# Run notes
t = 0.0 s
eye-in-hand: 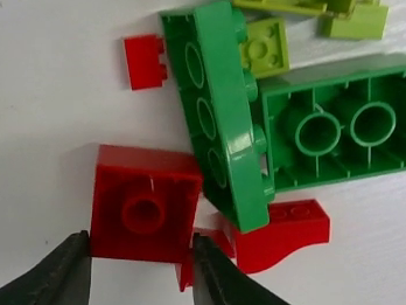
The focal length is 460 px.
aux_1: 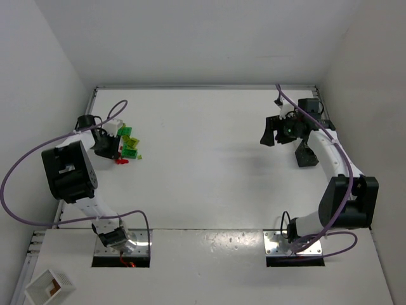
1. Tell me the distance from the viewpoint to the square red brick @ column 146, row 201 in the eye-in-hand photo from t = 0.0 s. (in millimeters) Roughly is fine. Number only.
143
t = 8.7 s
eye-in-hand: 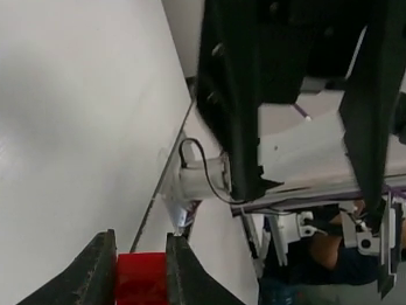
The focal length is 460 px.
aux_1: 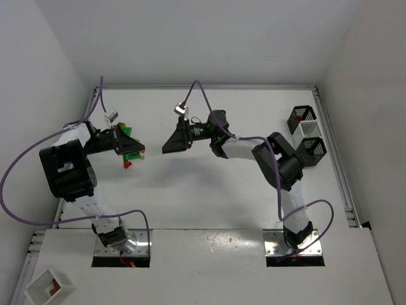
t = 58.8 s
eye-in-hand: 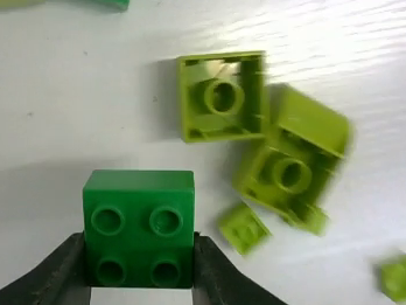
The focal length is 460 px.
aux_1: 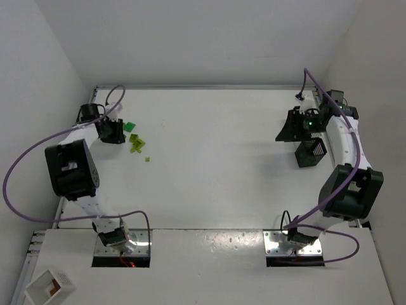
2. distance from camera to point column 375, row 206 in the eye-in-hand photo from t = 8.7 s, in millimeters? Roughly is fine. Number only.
222
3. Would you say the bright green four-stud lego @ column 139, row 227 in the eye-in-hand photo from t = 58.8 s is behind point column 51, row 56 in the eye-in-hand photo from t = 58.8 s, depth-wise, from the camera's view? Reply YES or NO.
NO.
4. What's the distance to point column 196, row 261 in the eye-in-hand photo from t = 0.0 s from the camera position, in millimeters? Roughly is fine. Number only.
125
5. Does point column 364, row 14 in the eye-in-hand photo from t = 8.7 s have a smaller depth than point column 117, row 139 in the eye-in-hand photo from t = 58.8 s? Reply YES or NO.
NO.
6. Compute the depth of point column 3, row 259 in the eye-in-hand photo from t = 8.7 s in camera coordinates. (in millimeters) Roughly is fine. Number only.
333
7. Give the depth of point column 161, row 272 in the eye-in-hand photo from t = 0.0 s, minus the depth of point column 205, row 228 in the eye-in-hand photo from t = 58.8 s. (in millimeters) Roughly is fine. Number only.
-31
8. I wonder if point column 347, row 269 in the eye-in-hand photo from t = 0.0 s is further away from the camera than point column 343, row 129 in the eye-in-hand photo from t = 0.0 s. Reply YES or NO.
YES.
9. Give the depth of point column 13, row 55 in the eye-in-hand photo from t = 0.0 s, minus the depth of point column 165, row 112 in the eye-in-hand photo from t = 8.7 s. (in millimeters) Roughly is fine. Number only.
-625
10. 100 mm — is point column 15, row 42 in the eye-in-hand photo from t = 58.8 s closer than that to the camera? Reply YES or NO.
NO.
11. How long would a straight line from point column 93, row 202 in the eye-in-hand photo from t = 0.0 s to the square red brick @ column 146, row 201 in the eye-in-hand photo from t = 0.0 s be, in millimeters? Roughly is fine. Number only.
16
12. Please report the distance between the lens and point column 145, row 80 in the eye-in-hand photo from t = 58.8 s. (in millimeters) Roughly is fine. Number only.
188
